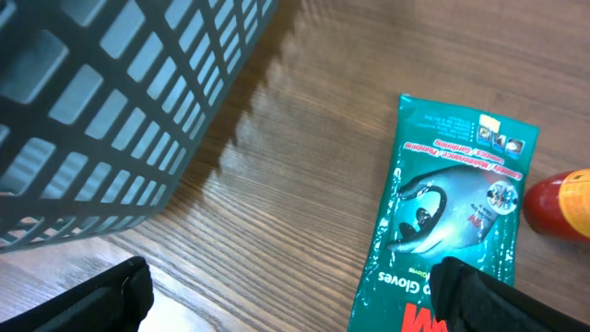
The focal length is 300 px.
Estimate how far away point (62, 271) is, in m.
0.299
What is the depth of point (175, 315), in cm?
28.6
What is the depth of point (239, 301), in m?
0.287
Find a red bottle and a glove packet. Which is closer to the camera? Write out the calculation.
Red bottle: pixel (556, 210), depth ≈ 25.5 cm
Glove packet: pixel (449, 208), depth ≈ 28.2 cm
Comparison: 25.5 < 28.2
Closer to the camera: red bottle
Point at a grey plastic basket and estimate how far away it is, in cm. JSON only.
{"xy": [120, 68], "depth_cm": 14.4}
